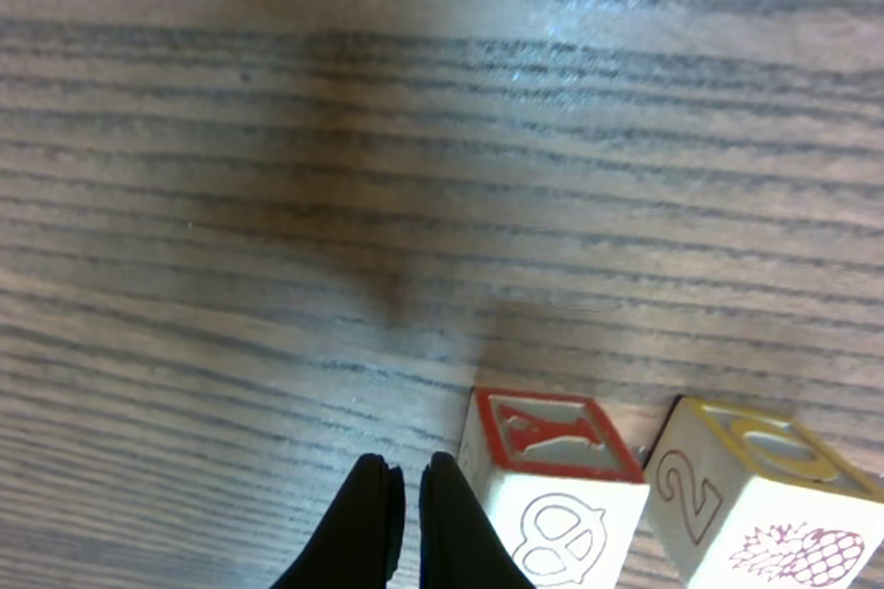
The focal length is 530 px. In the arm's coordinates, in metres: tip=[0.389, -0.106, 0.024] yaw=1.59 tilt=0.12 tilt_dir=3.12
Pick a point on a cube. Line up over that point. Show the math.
Cube: at (771, 516)
Spot straight below the gripper: (388, 394)
Gap right in the image ≈ 0.073 m
Gap up in the image ≈ -0.008 m
Image right, in the arm's axes = (cos(yaw), sin(yaw)) = (cos(1.59), sin(1.59)) = (-0.019, 1.000)
Image up, in the arm's axes = (-sin(yaw), cos(yaw)) = (-1.000, -0.019)
Move = gap right × image right + gap up × image up = 0.073 × (-0.019, 1.000) + (-0.008) × (-1.000, -0.019) = (0.007, 0.073) m
Target = tip + move = (0.389, -0.106) + (0.007, 0.073) = (0.396, -0.033) m
Length of the move = √(0.007² + 0.073²) = 0.073 m
Lined up before the move (within 0.02 m)? 0.073 ≥ 0.02, so no
